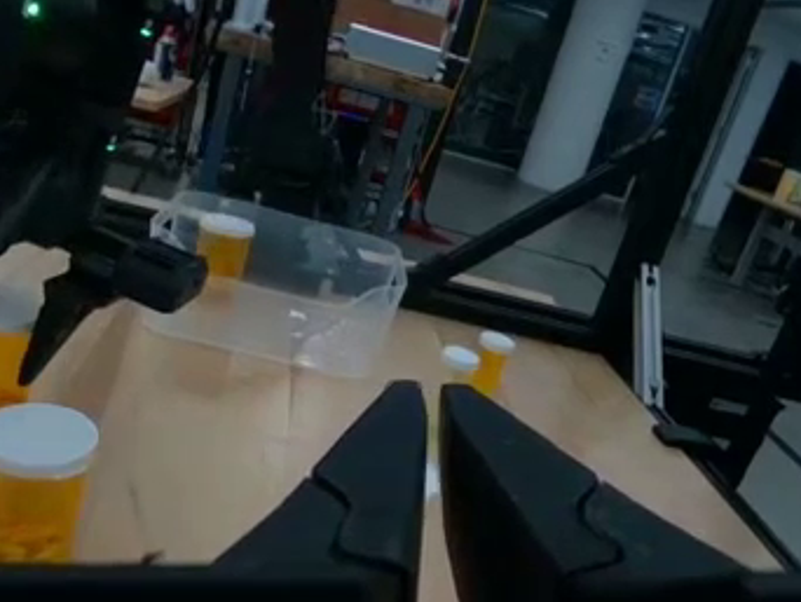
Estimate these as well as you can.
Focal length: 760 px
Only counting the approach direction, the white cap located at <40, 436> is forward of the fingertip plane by 160 mm.
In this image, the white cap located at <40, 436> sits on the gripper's left.
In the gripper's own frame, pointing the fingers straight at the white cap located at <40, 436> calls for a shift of 139 mm left and 96 mm down.
